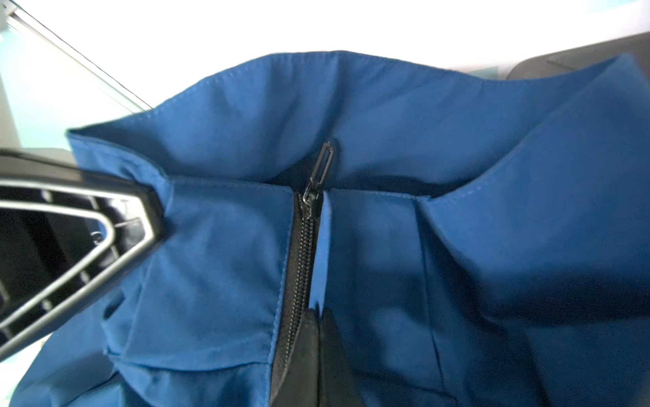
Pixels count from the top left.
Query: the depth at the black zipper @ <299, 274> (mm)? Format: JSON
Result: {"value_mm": 116}
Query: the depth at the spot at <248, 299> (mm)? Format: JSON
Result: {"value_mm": 113}
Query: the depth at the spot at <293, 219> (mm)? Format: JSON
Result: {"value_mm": 126}
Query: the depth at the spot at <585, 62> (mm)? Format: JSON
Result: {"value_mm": 135}
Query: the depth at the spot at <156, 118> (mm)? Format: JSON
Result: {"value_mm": 88}
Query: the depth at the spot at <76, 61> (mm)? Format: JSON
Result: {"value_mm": 459}
